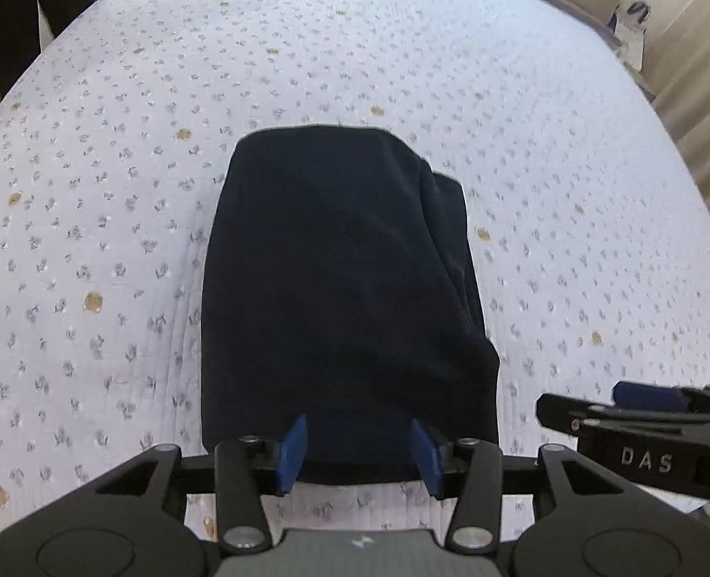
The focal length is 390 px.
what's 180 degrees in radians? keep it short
Pi, about 3.14 radians
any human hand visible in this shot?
No, none visible
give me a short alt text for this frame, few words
Folded dark cloth on white floral fabric
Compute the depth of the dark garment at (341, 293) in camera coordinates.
Approximately 31.5 centimeters
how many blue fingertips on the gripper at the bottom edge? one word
Two
